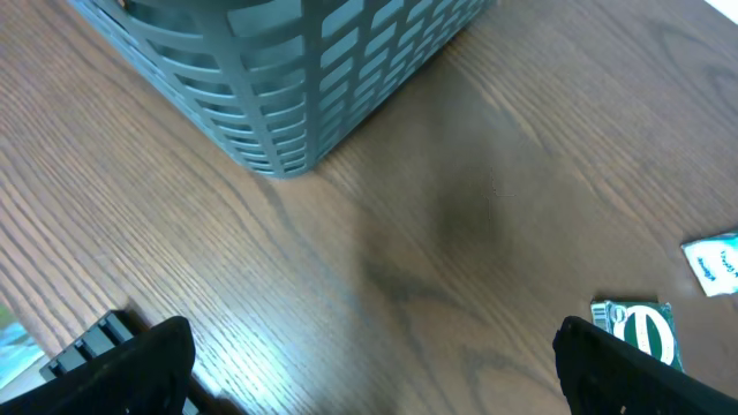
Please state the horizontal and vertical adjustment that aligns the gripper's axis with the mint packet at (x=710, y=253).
Right: 327 mm, down: 123 mm
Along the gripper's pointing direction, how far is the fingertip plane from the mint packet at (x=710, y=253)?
Approx. 232 mm
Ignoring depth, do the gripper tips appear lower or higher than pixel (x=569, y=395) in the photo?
Higher
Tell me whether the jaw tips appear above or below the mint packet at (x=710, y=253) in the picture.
Below
